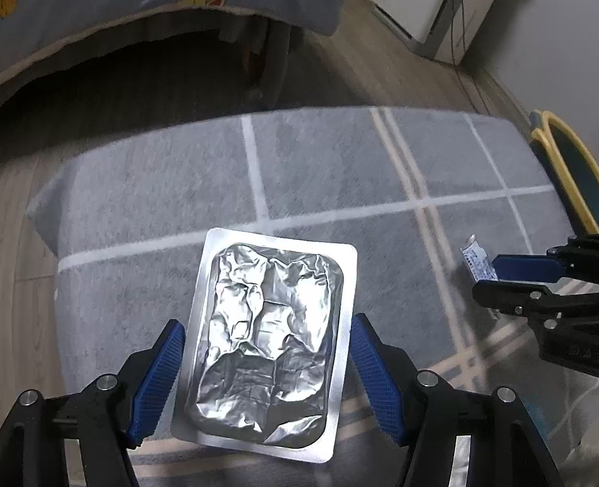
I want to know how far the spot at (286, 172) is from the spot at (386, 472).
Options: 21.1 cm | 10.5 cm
21.1 cm
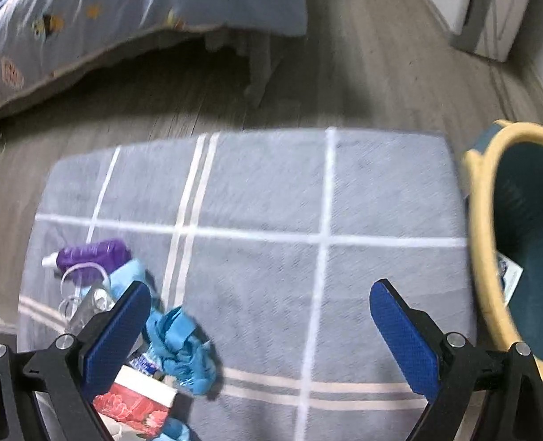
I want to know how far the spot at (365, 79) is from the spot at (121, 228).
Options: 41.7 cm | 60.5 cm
60.5 cm
